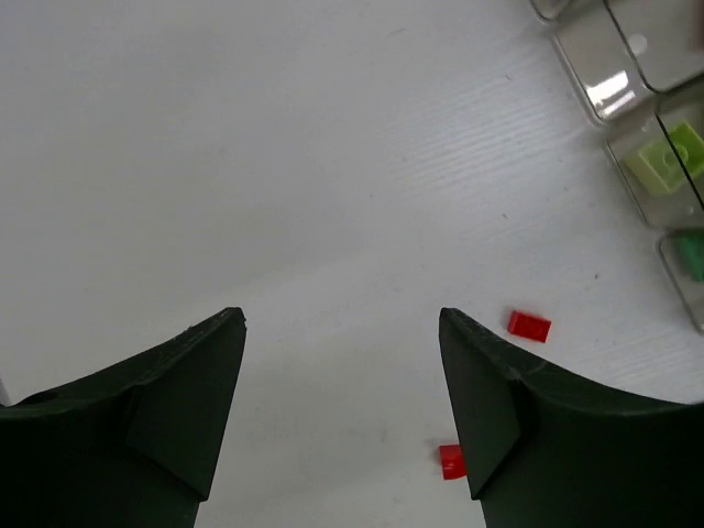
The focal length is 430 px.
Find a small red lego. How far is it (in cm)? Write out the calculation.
Location: (531, 327)
Endpoints: (509, 321), (547, 332)
Apparent span = sqrt((547 - 509)^2 + (332 - 321)^2) = 40 px
Actual span: about 2.6 cm
Depth = focal length * actual span / apparent span = 430 * 2.6 / 40 = 27.9 cm
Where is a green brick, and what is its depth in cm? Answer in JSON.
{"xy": [656, 167], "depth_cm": 26.0}
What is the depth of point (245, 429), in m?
0.327
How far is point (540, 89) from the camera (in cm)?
28.8
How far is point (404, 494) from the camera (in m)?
0.315
